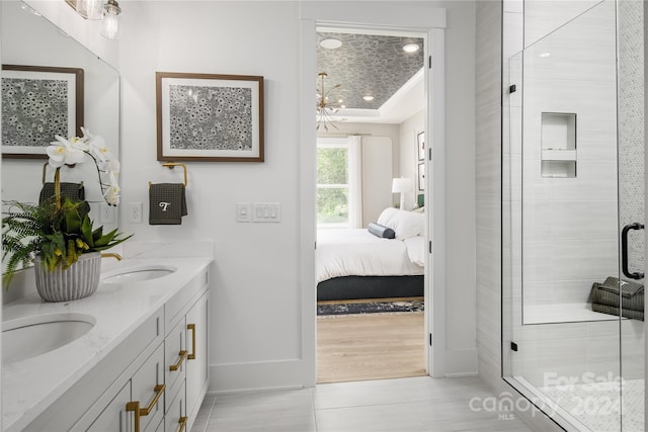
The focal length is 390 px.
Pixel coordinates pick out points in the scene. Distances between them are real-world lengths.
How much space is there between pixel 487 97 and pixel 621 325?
1.48 metres

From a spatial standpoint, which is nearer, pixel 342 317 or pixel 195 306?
pixel 195 306

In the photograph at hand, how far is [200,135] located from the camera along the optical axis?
7.71 ft

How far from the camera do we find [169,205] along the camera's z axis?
2225 mm

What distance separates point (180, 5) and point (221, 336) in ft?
6.63

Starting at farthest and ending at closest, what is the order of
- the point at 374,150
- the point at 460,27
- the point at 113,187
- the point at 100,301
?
the point at 374,150
the point at 460,27
the point at 113,187
the point at 100,301

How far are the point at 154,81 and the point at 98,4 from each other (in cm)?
48

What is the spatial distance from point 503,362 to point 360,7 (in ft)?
7.67

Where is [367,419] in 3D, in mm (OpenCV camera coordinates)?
(233, 1102, 2107)

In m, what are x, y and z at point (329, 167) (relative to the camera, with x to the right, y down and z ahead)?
(0.10, -0.87, 7.00)

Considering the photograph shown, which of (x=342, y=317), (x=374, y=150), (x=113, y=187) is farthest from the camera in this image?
(x=374, y=150)

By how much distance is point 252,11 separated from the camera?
2.39 meters

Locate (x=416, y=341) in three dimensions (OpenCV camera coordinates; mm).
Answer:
(749, 1014, 3145)

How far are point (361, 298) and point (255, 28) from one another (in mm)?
2785

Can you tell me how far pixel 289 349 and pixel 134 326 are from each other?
4.67 feet

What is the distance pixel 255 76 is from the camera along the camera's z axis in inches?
94.0

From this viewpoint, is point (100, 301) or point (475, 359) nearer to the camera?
point (100, 301)

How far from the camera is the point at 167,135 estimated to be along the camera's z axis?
2318 millimetres

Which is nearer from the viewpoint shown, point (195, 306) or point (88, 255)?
point (88, 255)

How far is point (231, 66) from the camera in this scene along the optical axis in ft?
7.83

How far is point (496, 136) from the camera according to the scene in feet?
7.74

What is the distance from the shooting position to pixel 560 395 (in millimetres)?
1926

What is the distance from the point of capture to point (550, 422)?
1.91 metres
